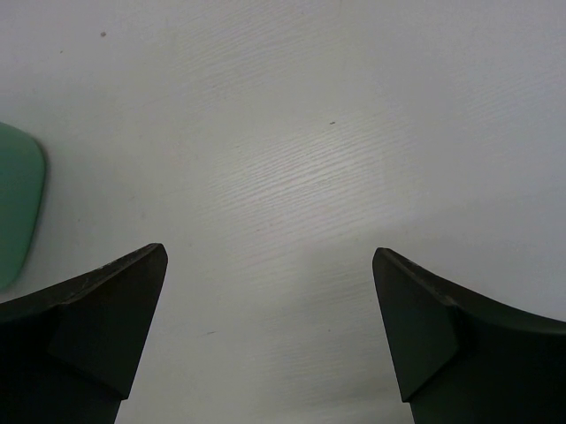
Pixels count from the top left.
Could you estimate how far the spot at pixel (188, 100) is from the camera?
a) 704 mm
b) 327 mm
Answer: b) 327 mm
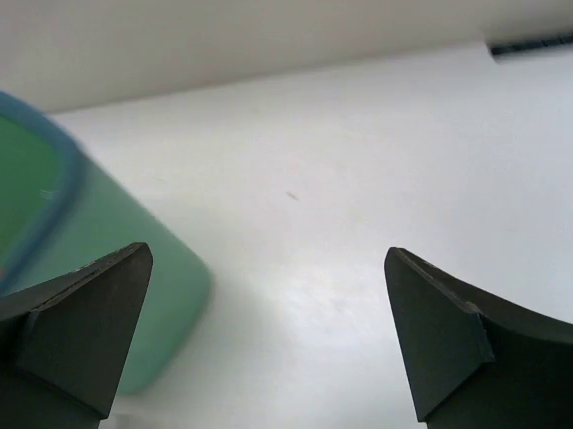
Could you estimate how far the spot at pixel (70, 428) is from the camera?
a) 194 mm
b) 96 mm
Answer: b) 96 mm
